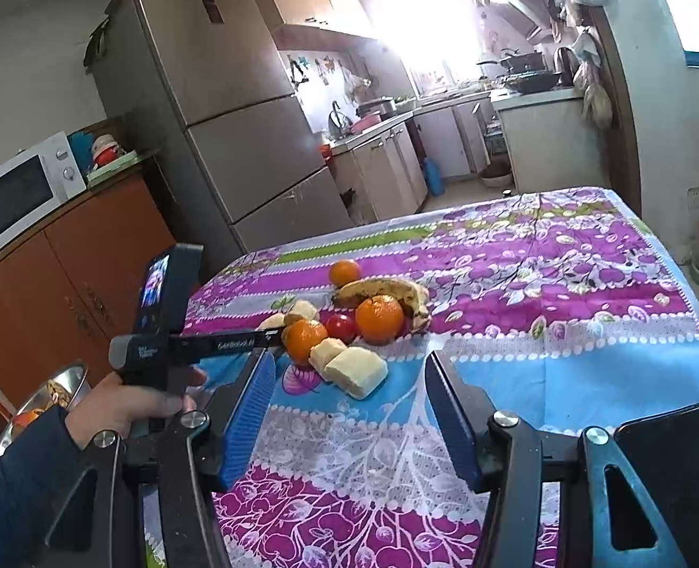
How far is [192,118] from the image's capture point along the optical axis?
819mm

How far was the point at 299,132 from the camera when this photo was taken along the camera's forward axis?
3.915 ft

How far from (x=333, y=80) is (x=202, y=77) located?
82.03 inches

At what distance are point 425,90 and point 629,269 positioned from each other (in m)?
3.343

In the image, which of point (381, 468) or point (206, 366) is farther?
point (206, 366)

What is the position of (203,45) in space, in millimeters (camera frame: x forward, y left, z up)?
(808, 507, 811)

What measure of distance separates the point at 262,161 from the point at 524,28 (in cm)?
208.7

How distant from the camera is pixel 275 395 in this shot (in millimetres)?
278

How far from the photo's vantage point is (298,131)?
3.897 feet

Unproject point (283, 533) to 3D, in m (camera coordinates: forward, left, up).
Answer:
(0.154, 0.041, -0.155)

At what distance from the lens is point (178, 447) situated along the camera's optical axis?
0.061m

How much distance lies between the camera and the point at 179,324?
236mm

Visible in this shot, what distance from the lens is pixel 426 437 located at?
18.5 centimetres

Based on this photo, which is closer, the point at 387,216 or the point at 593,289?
the point at 593,289

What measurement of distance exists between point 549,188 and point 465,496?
1571mm

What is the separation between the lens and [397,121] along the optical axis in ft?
7.588

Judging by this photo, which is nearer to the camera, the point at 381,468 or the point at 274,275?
the point at 381,468

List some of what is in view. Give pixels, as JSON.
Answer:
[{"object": "dark phone", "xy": [671, 456]}, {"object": "steel bowl", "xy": [64, 390]}]
